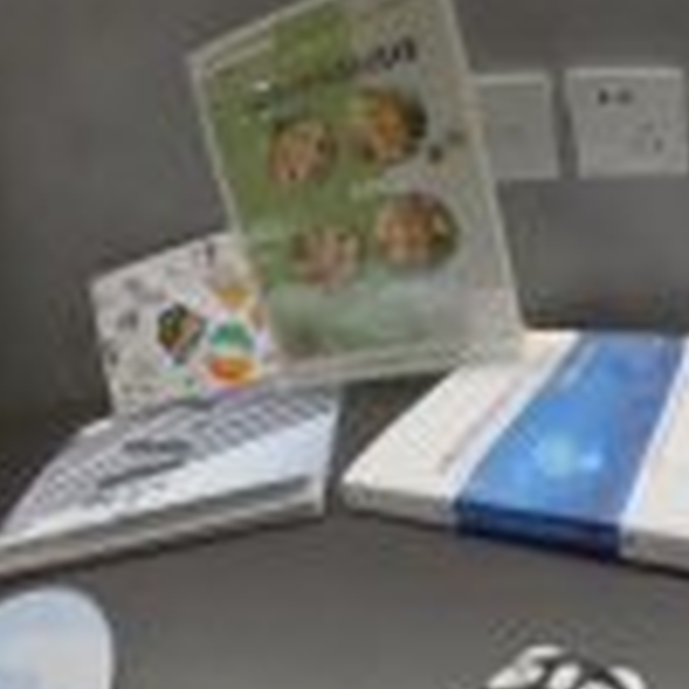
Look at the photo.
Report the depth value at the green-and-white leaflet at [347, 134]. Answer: 16.8 inches
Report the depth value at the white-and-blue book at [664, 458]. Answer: 10.6 inches
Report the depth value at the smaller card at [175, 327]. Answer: 23.4 inches
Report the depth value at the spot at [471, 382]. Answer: 16.1 inches
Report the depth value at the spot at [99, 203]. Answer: 24.9 inches
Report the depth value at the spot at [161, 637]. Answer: 11.1 inches
